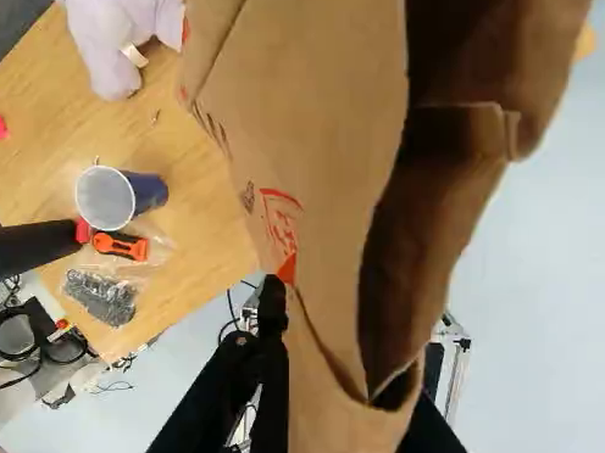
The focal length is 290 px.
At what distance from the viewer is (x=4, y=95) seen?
0.550 metres

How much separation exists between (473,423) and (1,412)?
1.688m

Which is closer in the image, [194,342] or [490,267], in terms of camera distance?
[490,267]

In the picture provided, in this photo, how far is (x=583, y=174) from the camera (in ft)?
3.406

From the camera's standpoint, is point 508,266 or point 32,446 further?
point 32,446

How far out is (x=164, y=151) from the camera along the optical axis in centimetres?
52.9

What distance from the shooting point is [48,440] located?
1744 millimetres

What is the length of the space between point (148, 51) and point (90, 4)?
0.118 m

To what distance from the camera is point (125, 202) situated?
502 millimetres

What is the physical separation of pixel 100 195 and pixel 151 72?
23.0cm

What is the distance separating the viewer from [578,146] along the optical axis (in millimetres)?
1023

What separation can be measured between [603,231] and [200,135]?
1.437 metres

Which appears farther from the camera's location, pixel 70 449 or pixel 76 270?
pixel 70 449

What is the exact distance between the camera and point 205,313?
4.563 ft

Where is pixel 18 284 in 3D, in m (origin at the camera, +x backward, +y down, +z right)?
(-0.878, 0.175, -0.857)

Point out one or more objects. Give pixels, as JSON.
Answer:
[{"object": "bag", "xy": [325, 96]}]

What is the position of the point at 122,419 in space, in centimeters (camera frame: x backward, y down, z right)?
(-161.0, 105.2, -97.9)

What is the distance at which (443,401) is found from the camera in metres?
0.714
